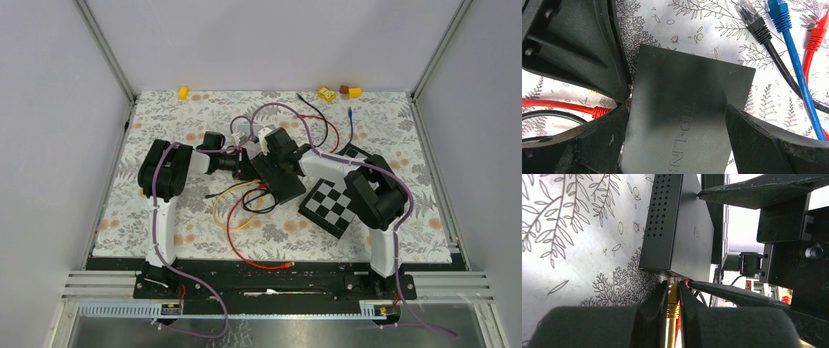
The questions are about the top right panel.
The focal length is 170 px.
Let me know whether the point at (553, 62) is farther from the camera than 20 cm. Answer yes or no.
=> No
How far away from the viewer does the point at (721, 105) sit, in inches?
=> 5.9 in
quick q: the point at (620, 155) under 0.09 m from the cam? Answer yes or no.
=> No
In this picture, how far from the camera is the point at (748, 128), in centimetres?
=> 9.9 cm
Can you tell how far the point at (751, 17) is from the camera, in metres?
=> 0.153 m
